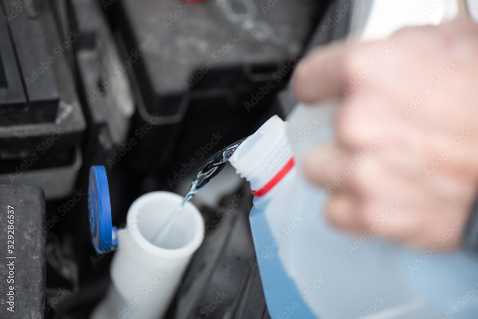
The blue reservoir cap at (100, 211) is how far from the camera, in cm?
Approximately 41.0cm.
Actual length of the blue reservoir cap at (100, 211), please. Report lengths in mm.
Maybe 54mm.
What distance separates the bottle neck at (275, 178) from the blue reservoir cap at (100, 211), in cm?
I'd say 10.8cm.
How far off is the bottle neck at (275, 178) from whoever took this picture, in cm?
About 41.3cm from the camera.
